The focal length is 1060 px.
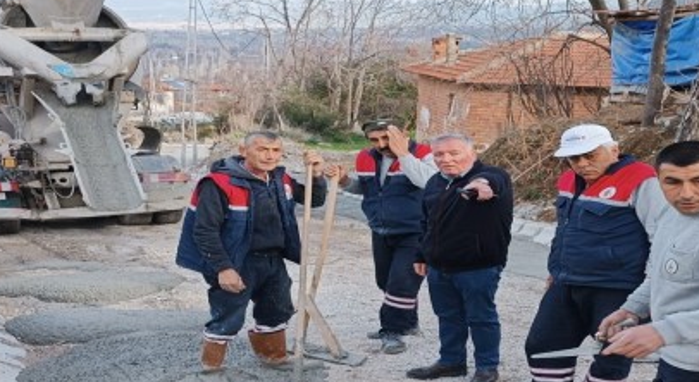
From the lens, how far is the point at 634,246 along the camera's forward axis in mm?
4881

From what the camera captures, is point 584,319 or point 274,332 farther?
point 274,332

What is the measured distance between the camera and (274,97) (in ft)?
130

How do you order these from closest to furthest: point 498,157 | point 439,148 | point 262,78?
point 439,148
point 498,157
point 262,78

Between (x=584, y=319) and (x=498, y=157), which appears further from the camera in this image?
(x=498, y=157)

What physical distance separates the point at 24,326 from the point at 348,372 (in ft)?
9.48

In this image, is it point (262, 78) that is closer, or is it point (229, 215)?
point (229, 215)

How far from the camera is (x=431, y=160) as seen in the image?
697 centimetres

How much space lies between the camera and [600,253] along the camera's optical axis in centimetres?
490

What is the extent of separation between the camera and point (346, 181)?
285 inches

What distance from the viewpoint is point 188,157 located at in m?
29.3

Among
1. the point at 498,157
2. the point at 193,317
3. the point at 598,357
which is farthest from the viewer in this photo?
the point at 498,157

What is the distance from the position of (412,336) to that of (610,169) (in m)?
2.93

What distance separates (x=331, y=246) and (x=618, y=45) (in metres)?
8.94

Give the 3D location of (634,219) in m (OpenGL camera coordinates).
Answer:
(1.33, -0.13, -4.87)

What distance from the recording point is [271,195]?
636cm

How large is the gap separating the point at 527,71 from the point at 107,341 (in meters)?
14.8

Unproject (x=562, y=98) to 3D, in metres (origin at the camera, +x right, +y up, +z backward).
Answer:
(4.14, 1.80, -20.46)

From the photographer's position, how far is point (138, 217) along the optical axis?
14.6m

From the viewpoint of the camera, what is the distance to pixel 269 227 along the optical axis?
633 cm

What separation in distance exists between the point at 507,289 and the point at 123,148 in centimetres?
615

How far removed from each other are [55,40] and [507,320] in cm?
775

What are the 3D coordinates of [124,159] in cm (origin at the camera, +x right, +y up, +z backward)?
(-294, 41, -1404)
